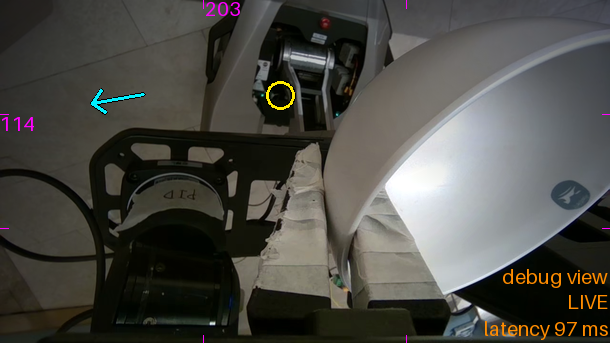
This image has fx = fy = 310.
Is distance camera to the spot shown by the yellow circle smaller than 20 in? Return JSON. {"answer": false}
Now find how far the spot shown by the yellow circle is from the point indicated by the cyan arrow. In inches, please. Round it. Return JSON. {"answer_in": 25}
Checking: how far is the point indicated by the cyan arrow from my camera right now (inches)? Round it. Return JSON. {"answer_in": 41}
